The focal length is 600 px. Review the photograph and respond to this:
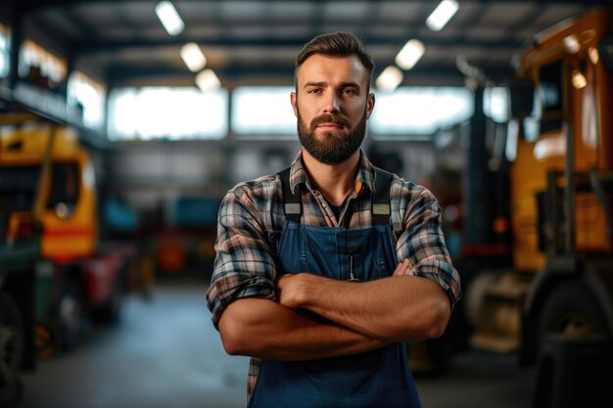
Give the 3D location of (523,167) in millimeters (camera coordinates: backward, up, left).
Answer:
(-5789, 352, -2108)

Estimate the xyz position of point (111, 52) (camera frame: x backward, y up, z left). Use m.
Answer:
(-17.19, 4.38, 5.64)

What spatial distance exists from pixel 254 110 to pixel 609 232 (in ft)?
53.9

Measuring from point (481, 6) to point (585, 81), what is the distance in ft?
34.0

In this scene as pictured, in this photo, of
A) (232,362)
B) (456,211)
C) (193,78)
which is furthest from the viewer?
(193,78)

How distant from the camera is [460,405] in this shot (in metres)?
4.73

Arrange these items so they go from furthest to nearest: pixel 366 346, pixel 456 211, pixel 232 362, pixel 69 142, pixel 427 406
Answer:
1. pixel 456 211
2. pixel 69 142
3. pixel 232 362
4. pixel 427 406
5. pixel 366 346

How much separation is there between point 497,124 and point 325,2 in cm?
874

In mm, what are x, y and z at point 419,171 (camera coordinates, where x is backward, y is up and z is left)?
(-12297, 667, -2335)

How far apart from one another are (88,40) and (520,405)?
48.2 feet

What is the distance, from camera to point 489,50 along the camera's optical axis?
1694 centimetres

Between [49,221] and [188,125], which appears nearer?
[49,221]

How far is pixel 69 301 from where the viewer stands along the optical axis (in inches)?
281

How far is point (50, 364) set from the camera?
6402 millimetres

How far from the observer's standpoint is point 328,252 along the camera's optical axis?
166 cm

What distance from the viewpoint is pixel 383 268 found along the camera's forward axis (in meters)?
1.67

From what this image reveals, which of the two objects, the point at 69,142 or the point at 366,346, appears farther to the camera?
the point at 69,142

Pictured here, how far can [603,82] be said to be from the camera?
4527 mm

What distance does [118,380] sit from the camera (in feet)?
18.5

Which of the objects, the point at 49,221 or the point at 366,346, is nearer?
the point at 366,346

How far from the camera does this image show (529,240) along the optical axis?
5844mm

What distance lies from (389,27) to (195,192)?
868 cm

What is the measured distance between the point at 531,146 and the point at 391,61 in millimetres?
11787
